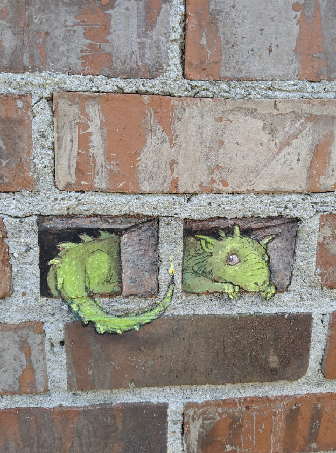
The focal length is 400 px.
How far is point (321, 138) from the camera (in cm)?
29.0
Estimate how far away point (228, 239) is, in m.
0.304
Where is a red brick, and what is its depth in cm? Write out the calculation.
Position in the image: (189, 352)
Edge pixels: (67, 361), (308, 344)
Size in the image = sqrt((308 - 67)^2 + (361 - 344)^2) = 242 px
Real size ≈ 19.4 cm
Depth = focal length * real size / size in the image = 400 * 19.4 / 242 = 32.1 cm
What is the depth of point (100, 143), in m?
0.280
